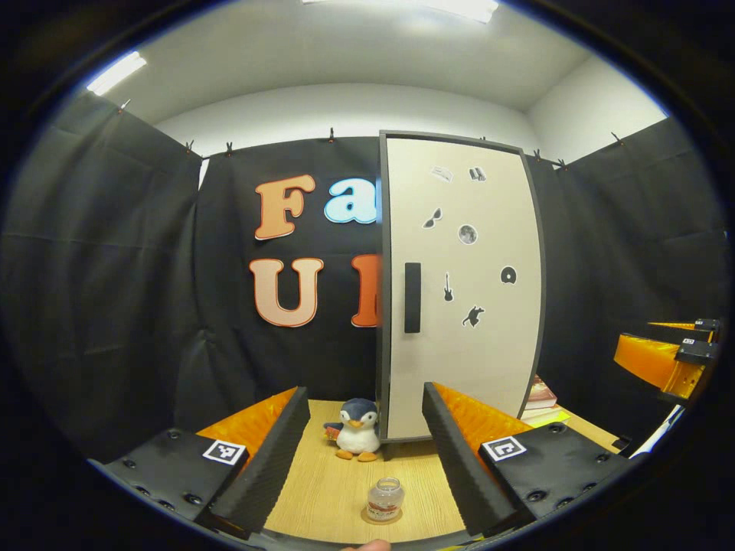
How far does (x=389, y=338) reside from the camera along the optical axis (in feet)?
1.537

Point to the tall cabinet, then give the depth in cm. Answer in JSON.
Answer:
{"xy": [462, 307], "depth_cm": 46.2}

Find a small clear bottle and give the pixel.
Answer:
[385,497]

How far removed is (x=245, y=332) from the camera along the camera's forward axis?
97.5cm

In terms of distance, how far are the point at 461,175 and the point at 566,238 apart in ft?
3.352

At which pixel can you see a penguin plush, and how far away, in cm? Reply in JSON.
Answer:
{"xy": [354, 437], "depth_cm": 51.3}

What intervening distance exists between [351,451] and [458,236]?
0.680 m

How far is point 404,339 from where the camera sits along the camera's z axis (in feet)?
1.521

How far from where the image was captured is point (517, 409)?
44.4 cm

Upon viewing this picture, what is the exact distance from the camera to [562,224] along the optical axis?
1.005 m

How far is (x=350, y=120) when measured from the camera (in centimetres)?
113.6

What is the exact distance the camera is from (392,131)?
499 millimetres

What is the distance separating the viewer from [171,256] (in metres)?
0.785

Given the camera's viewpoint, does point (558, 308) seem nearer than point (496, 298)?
No

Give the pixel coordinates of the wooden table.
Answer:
[321,497]

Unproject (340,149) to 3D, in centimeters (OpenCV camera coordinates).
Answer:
(-13.2, -71.5, 106.9)

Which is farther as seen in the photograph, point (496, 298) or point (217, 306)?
point (217, 306)

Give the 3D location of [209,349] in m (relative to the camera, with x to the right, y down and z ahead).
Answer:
(-0.711, 0.377, 0.890)

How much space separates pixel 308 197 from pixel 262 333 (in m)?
0.719

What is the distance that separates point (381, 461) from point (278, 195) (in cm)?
122.5

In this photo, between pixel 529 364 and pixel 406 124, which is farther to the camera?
pixel 406 124

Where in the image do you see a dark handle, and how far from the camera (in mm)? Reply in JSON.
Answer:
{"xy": [413, 296], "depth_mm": 436}
